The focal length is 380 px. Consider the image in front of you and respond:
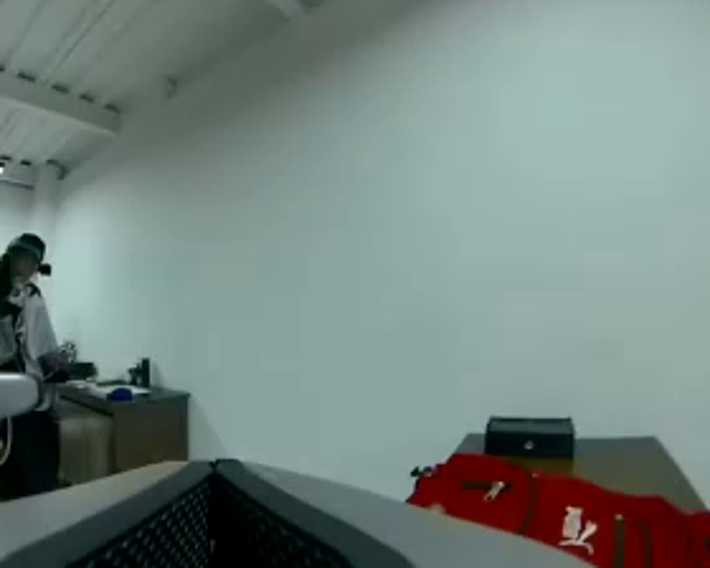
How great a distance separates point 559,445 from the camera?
3.251 ft

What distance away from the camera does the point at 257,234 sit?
177.0 centimetres

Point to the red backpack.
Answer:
[576,533]

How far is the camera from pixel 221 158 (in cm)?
192.8

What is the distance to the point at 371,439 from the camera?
143.5cm

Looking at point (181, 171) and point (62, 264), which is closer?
point (181, 171)

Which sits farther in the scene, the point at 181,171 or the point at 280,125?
the point at 181,171

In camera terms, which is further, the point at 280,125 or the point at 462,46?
the point at 280,125

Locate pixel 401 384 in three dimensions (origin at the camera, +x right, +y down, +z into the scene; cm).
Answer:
(17.5, 35.5, 140.4)

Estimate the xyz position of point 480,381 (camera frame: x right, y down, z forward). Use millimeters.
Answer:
(417, 312, 1288)

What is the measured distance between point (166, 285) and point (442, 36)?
1.882 metres

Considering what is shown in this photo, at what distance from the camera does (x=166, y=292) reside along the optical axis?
205.8cm

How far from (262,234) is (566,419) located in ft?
4.539

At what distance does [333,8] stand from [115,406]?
2203mm

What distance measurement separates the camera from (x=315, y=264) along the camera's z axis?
1608 millimetres

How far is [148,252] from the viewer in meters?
2.174

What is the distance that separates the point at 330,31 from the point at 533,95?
3.179 ft

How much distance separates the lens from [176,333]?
6.529 ft
